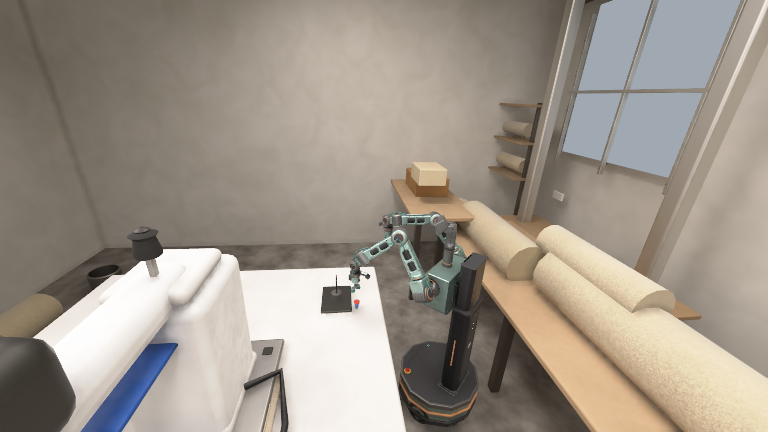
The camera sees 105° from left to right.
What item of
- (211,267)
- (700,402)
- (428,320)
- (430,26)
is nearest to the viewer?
(211,267)

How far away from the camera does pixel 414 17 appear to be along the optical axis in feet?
11.54

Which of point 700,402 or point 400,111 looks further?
point 400,111

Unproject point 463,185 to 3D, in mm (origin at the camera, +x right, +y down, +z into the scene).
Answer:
(1183, -454, 4410)

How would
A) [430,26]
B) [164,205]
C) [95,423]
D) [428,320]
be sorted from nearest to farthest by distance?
1. [95,423]
2. [428,320]
3. [430,26]
4. [164,205]

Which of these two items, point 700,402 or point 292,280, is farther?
point 292,280

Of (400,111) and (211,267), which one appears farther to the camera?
(400,111)

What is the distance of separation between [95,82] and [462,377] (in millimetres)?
4789

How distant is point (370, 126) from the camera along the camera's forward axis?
3918 mm

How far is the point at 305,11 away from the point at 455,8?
5.772ft

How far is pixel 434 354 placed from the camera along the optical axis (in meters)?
2.29

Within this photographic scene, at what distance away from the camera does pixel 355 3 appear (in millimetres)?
3390

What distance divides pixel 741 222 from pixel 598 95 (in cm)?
171.9

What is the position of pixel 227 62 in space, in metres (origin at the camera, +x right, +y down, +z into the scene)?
(-1.816, -1.781, 3.440)

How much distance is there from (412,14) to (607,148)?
2.62 m

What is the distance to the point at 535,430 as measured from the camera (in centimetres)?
204.0

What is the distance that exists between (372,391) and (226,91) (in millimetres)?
3650

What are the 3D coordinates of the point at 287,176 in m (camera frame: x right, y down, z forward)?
(-1.308, -0.535, 4.019)

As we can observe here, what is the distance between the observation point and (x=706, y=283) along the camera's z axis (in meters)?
2.38

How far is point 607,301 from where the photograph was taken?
170.5 cm

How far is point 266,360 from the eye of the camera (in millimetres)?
1505

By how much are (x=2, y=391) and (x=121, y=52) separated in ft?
13.79

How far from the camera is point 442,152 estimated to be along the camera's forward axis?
13.712 ft
